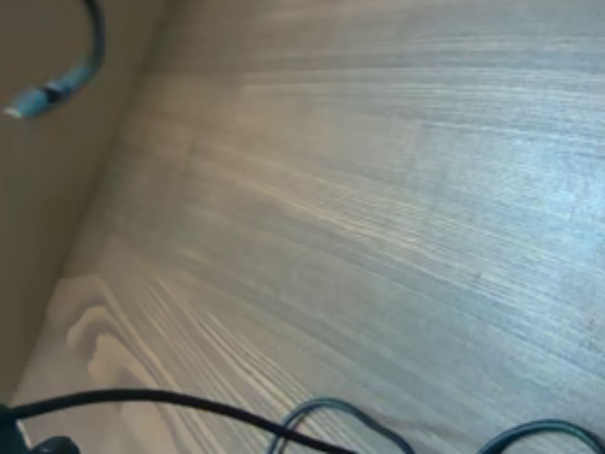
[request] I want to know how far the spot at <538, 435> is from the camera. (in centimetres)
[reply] About 38.1 centimetres.
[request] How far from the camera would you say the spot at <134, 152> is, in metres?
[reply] Roughly 0.966 metres from the viewpoint.
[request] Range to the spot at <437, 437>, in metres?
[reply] The depth is 0.435 metres.
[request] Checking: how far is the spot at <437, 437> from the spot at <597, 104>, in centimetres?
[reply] My estimate is 22.6 centimetres.
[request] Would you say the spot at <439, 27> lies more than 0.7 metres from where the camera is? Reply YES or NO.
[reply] NO
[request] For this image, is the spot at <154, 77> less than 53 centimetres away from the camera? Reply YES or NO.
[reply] NO
